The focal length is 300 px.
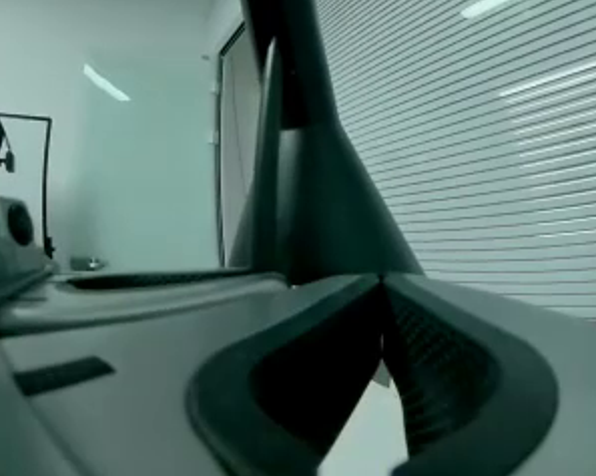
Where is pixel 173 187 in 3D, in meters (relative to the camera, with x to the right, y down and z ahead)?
(-0.751, -0.267, 1.860)

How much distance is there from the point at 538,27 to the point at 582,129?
0.216m

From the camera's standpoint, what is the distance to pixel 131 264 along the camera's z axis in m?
1.793

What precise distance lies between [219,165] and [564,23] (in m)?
1.915

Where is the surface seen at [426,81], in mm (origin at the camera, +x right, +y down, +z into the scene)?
(282, -347, 576)

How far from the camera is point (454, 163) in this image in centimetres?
55.9

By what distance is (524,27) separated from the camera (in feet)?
1.164

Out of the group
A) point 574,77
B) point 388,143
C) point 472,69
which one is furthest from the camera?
point 388,143

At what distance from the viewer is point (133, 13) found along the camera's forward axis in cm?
169.5

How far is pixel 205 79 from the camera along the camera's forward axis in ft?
6.202

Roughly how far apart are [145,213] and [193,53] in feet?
3.565

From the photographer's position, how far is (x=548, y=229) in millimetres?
420

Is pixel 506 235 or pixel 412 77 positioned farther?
pixel 412 77

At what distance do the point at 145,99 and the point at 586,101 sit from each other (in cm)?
214.4

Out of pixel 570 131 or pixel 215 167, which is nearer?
pixel 570 131

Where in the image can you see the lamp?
(302, 177)

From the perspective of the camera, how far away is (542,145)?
0.394 m

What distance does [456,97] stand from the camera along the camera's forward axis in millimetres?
521
